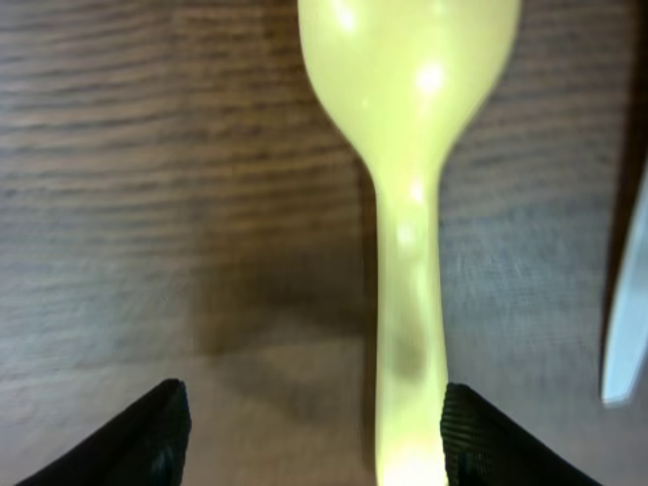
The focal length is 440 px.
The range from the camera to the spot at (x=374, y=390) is 4.6 inches.
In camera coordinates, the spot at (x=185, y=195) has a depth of 3.3 inches.
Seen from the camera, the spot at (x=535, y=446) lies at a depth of 2.6 inches.
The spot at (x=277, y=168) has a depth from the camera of 3.3 inches.
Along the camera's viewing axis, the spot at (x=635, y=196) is 3.9 inches out.
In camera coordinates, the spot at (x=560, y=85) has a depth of 3.3 inches.
